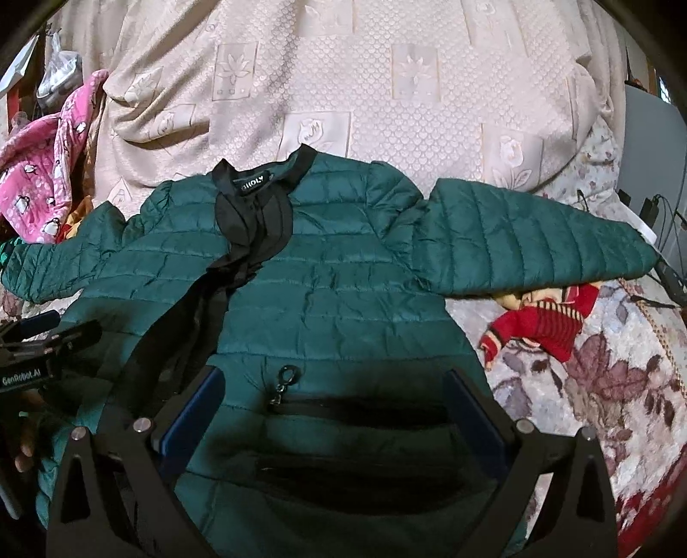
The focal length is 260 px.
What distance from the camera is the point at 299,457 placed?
0.391ft

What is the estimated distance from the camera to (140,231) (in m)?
0.319

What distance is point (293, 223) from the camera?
0.331 metres

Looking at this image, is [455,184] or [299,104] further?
[299,104]

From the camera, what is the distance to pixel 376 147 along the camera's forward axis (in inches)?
14.24

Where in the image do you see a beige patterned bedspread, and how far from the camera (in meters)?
(386, 85), 0.328 meters

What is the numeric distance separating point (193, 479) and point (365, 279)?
0.733ft

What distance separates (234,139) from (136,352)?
383 millimetres

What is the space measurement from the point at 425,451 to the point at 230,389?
12.3 centimetres

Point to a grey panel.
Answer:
(652,171)

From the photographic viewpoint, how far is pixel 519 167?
29.5 cm

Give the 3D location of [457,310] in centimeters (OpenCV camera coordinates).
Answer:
(13.1, 1.7, 25.3)

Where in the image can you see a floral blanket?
(601, 378)

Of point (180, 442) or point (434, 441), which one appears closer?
point (180, 442)

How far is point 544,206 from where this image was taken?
262 mm

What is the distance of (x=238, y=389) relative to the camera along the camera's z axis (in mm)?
151

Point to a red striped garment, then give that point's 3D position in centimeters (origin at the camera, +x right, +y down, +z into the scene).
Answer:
[541,322], at (21.0, 2.9, 20.1)

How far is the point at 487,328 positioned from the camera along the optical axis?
23.7 cm

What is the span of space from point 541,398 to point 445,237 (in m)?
0.195

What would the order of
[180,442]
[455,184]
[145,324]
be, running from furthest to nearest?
[455,184] > [145,324] > [180,442]

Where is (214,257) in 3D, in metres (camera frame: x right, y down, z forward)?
(-0.145, -0.045, 0.299)
